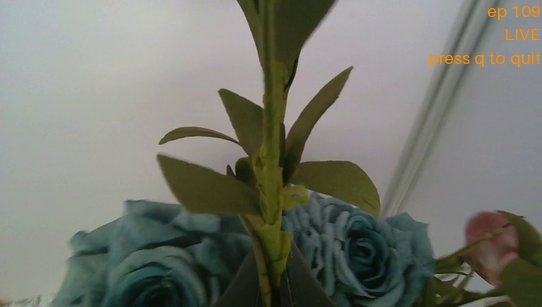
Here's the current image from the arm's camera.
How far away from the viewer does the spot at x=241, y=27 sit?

28.5 cm

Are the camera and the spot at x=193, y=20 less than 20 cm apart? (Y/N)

N

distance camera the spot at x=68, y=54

26.4 cm

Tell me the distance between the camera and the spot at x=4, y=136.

30.0 cm

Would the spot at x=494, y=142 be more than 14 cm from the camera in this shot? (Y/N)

Y

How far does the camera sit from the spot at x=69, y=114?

30.1 cm

